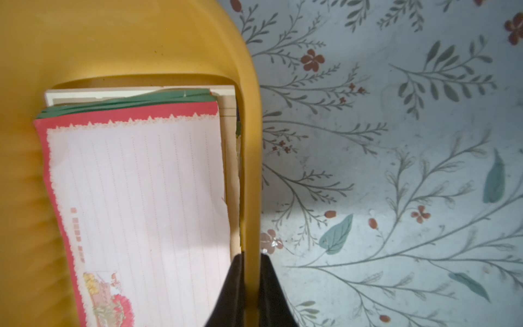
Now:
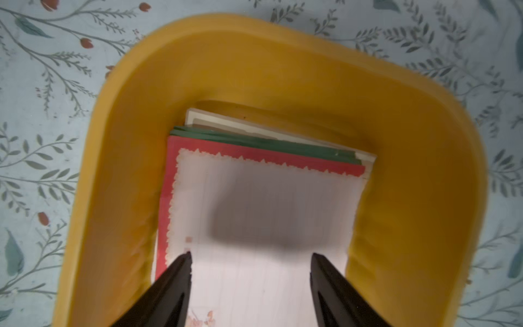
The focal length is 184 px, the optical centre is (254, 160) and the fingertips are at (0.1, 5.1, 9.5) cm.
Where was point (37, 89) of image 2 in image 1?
out of view
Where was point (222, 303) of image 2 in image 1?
[120, 266]
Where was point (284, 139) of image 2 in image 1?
[131, 95]
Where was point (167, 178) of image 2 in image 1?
[44, 158]
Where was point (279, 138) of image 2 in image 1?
[126, 95]
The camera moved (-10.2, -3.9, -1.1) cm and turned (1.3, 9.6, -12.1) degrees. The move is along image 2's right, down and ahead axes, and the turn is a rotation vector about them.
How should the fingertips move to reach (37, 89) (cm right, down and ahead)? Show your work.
Match in image 1: out of view, so can't triangulate
Depth by eye ≈ 12.0 cm
Right of the camera ≈ -14.2 cm
Down from the camera ≈ -4.3 cm
From the fingertips = (right, down, depth) - fingertips = (-14.2, -4.3, 12.0) - (0.1, 5.1, 9.5) = (-14.3, -9.4, 2.5) cm
Between the fingers? no
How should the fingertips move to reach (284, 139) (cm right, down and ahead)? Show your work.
Match in image 1: (131, 95)
Lens distortion: small
Corrected for the turn = (131, 95) rotated by (-1.3, -9.6, 12.1) degrees = (101, 61)
Shift in x = 101 - 284 = -183 px
Pixels from centre = 101 - 254 = -153 px
Depth = (focal length × move right - pixels from centre × move ahead) / shift = (184 × (-10.2) - (-153) × (-1.1)) / (-183) = (-1876.8 - 168.3) / (-183) = -2045.1 / (-183) = 11.2 cm
Right of the camera = (x - centre x) × depth / focal length = (284 - 254) × 11.2 / 184 = 1.8 cm
Down from the camera = (y - centre y) × depth / focal length = (139 - 160) × 11.2 / 184 = -1.3 cm
From the fingertips = (right, down, depth) - fingertips = (1.8, -1.3, 11.2) - (0.1, 5.1, 9.5) = (1.7, -6.4, 1.7) cm
Between the fingers? no
